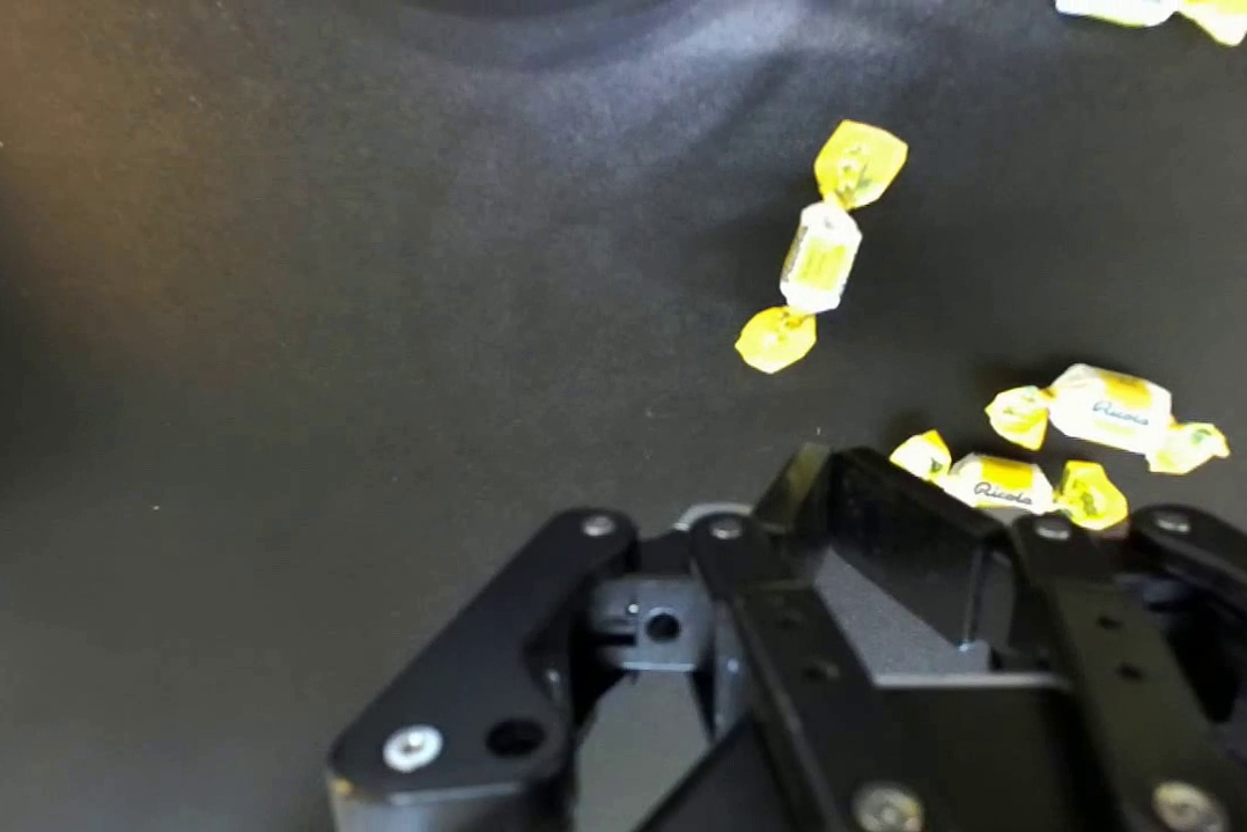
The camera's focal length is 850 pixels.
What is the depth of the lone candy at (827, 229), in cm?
20.1
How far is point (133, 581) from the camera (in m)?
0.269
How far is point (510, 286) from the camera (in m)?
0.220
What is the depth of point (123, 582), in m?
0.270
